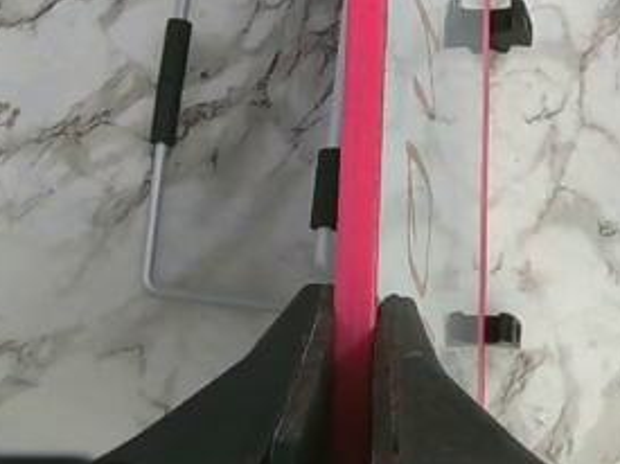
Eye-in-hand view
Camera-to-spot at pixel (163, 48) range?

374 millimeters

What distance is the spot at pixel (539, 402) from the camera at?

432 millimeters

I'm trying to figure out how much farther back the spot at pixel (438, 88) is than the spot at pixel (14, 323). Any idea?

86 millimeters

